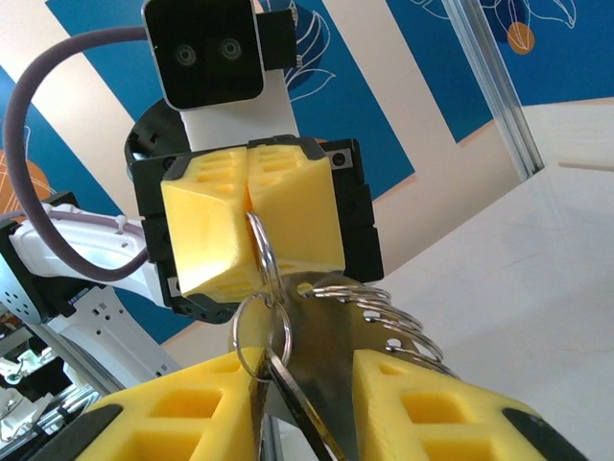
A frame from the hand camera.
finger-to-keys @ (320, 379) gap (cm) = 0.5
